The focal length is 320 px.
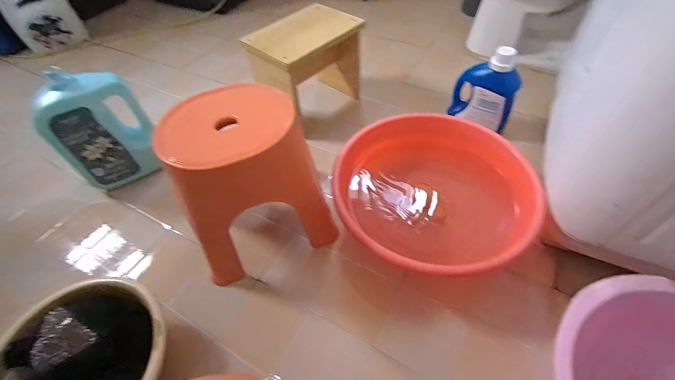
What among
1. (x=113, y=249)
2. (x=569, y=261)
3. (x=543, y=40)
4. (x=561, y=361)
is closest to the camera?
(x=561, y=361)

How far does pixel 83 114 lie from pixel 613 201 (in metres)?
1.17

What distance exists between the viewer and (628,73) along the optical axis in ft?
1.84

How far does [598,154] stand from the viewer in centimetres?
61.7

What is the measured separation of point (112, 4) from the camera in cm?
168.4

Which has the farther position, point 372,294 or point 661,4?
point 372,294

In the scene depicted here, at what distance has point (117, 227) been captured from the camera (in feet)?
3.18

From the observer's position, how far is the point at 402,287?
736 millimetres

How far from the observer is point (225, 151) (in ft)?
1.92

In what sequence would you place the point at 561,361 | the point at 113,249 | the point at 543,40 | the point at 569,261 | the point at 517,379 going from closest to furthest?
1. the point at 561,361
2. the point at 517,379
3. the point at 569,261
4. the point at 113,249
5. the point at 543,40

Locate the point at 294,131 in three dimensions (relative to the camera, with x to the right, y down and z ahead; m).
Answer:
(-0.080, -0.110, 0.612)

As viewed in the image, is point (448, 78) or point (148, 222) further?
point (448, 78)

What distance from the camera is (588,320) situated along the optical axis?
1.769ft

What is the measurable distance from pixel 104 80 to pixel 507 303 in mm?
1086

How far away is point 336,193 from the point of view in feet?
2.35

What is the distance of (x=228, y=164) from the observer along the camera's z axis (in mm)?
558

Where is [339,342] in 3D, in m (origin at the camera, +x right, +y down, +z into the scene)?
(0.005, 0.320, 0.679)

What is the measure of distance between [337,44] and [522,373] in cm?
91.4

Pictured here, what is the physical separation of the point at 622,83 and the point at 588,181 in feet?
0.59

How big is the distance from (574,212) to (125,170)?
112.9cm

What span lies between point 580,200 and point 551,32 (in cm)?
87.9

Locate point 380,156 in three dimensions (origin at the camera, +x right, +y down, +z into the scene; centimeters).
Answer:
(11.8, -9.2, 89.8)

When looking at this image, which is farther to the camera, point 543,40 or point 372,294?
point 543,40
